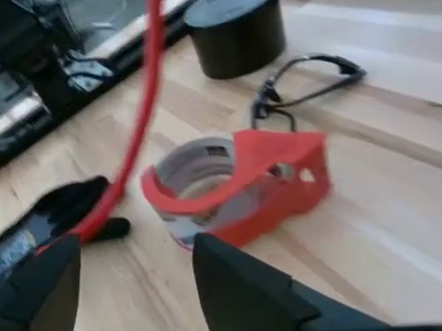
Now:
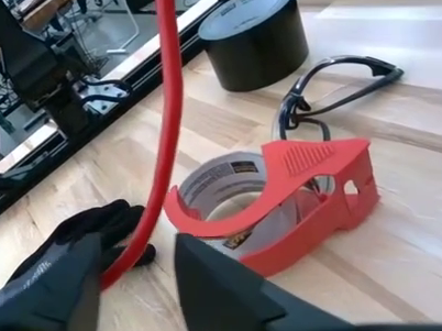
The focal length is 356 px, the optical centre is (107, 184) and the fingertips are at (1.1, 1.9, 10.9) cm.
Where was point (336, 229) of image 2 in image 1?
[293, 211]
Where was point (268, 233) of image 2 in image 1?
[233, 212]
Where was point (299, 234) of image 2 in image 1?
[260, 215]
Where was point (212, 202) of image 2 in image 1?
[186, 182]
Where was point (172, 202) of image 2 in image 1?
[148, 180]
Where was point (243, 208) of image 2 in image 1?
[213, 189]
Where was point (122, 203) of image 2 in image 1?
[102, 180]
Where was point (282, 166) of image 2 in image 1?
[250, 153]
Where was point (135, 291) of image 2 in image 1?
[109, 261]
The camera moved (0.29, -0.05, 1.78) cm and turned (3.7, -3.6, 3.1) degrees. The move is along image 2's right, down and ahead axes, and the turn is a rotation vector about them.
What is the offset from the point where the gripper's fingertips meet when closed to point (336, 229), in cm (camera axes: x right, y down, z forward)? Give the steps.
In image 1: (293, 211)
Lens distortion: small, but there's too little parallax to triangulate reliably
Estimated depth ≈ 24.5 cm
Right of the camera ≈ 16.0 cm
Down from the camera ≈ 3.1 cm
From the fingertips = (right, down, depth) - fingertips = (16.0, 3.1, 24.5) - (1.1, 1.9, 10.9) = (14.9, 1.2, 13.6) cm
Is that point where the fingertips would close? no
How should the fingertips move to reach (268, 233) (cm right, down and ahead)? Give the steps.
In image 1: (233, 212)
Lens distortion: small
Without the rotation = (233, 212) rotated by (-3.7, 3.6, -3.1) degrees = (262, 229)
Shift in x = 262 - 268 = -6 px, too small to triangulate
Estimated depth ≈ 22.9 cm
Right of the camera ≈ 10.5 cm
Down from the camera ≈ 3.2 cm
From the fingertips = (right, down, depth) - fingertips = (10.5, 3.2, 22.9) - (1.1, 1.9, 10.9) = (9.4, 1.3, 12.0) cm
Is that point where the fingertips would close? no
